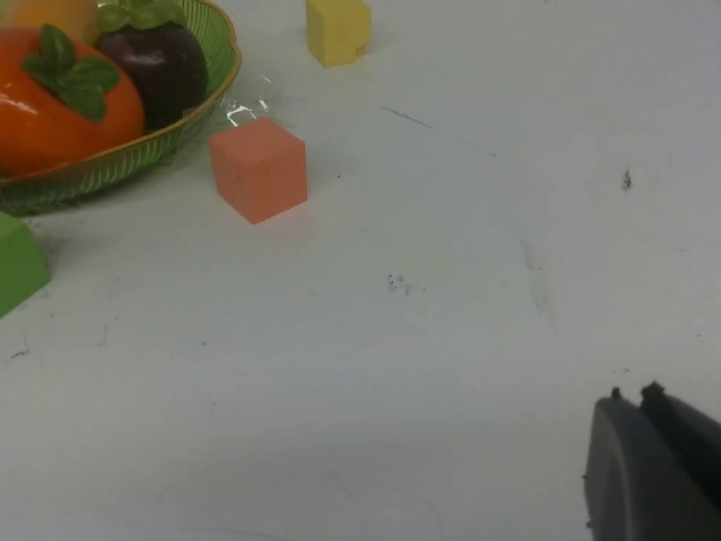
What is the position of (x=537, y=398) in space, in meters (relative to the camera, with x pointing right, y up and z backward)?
(0.070, -0.051, -0.269)

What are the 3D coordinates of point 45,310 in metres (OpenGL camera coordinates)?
(-0.139, -0.018, -0.303)

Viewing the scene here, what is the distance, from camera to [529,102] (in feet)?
1.451

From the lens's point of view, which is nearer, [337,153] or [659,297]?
[659,297]

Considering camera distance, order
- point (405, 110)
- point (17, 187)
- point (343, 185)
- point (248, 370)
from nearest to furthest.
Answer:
point (248, 370), point (17, 187), point (343, 185), point (405, 110)

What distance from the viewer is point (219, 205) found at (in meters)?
0.358

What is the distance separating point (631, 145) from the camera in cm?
40.4

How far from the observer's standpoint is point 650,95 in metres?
0.448

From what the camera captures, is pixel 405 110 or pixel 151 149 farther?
pixel 405 110

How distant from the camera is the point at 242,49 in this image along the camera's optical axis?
496mm

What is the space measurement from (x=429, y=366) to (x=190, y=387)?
9.7 centimetres

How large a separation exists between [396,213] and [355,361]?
0.101 m

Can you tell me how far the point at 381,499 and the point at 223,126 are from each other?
257 mm

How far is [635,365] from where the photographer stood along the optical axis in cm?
28.2

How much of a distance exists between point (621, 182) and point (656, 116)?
0.274 feet

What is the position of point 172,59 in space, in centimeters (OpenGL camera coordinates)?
(-10.4, 11.7, -38.3)

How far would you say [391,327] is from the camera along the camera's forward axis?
0.296 m

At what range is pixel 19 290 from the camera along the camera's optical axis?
0.303m

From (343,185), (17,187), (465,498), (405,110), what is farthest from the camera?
(405,110)

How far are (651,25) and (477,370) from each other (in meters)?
0.382

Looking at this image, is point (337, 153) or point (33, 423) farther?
point (337, 153)

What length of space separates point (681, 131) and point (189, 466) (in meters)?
0.345

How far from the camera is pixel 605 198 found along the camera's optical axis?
0.365m
